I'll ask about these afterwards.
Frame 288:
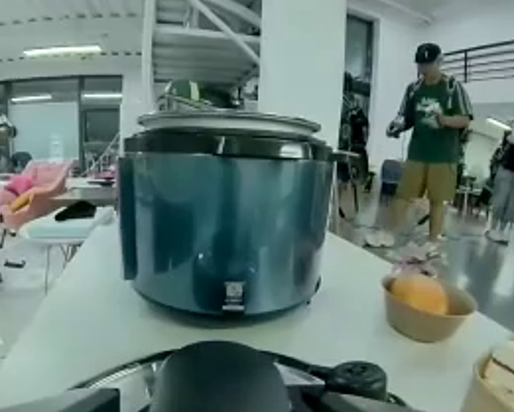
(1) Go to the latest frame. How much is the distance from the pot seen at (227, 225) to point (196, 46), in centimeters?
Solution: ~128.6 cm
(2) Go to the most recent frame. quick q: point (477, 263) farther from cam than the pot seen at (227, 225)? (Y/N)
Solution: Y
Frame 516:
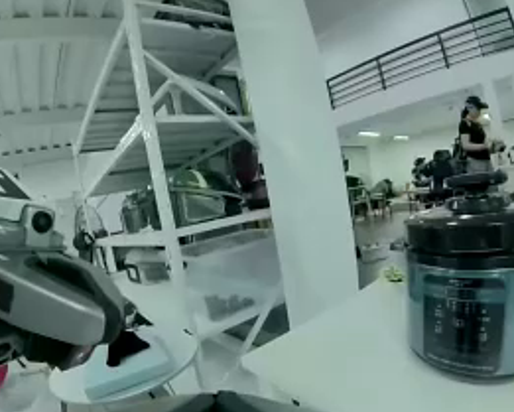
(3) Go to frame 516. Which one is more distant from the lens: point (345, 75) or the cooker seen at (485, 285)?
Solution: Farther: point (345, 75)
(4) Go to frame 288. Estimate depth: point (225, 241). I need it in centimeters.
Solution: Roughly 26.5 cm from the viewpoint.
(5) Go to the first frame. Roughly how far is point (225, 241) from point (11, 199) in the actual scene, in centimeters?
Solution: Roughly 339.5 cm in a straight line.
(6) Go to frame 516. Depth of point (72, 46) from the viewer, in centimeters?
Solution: I'd estimate 248.7 cm.
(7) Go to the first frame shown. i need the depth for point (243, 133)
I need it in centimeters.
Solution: Depth: 25.7 cm.
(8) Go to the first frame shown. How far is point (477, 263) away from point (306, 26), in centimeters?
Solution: That's roughly 248.3 cm.
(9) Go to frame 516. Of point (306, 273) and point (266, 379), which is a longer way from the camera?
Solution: Point (306, 273) is deeper.
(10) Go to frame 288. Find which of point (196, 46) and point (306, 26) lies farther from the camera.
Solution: Probably point (196, 46).
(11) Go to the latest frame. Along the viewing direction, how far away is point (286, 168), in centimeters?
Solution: That's 115.6 cm.
